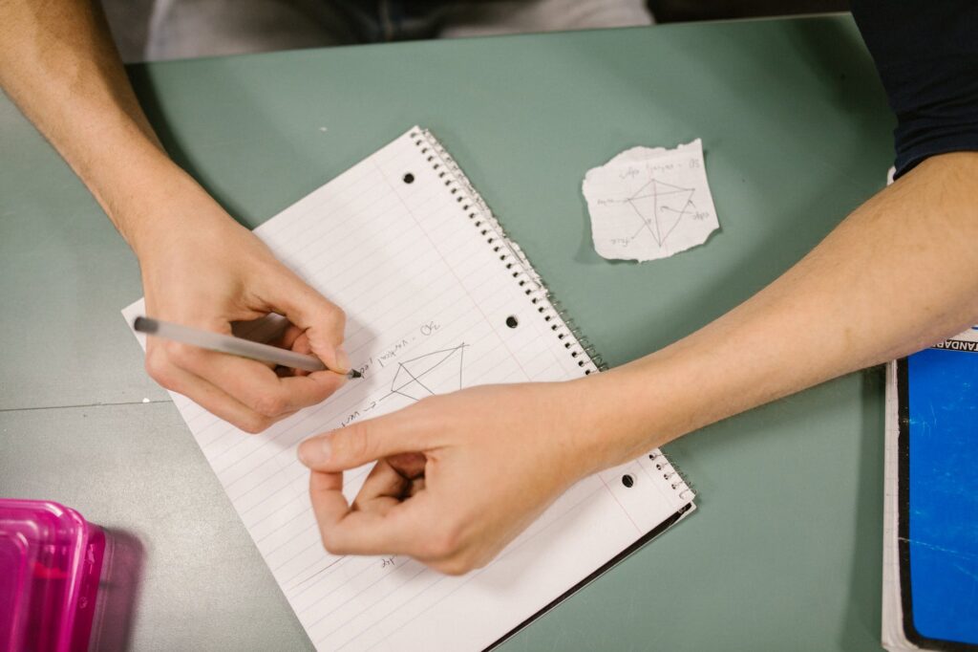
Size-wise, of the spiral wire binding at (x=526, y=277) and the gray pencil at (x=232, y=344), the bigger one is the spiral wire binding.
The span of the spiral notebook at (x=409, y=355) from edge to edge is 23.6 cm.
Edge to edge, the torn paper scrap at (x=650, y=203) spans 7.6 cm.
